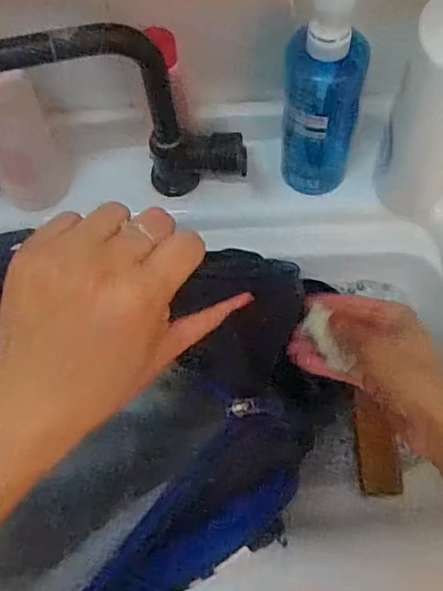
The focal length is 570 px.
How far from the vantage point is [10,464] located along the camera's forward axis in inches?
10.10

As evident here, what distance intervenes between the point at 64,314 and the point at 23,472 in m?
0.071

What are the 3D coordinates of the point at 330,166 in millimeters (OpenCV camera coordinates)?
(112, -132, 572)

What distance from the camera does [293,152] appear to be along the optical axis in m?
0.567

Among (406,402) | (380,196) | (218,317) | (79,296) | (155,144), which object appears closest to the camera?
(79,296)

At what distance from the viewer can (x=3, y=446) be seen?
0.839 ft

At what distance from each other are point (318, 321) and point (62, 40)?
28.6 cm

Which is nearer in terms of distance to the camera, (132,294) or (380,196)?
(132,294)

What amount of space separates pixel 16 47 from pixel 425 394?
36.5cm

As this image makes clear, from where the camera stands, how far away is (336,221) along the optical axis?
614 millimetres

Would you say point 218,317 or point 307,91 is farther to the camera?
point 307,91

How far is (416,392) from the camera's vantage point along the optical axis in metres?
0.357

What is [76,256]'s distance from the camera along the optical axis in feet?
0.825

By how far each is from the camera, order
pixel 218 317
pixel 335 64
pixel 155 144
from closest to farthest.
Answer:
pixel 218 317 < pixel 335 64 < pixel 155 144

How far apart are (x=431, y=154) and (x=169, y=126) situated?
0.251 m

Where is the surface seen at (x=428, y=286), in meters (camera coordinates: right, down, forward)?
(0.214, -0.010, 0.592)

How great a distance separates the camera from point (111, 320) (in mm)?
254

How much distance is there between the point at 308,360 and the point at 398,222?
0.246 m

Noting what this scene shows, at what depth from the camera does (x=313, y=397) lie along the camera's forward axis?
0.599 metres

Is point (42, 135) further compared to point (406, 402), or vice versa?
point (42, 135)

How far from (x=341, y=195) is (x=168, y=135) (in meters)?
0.202

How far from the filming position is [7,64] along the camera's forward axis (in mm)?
404

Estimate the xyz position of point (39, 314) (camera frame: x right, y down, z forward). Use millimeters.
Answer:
(-80, 8, 255)
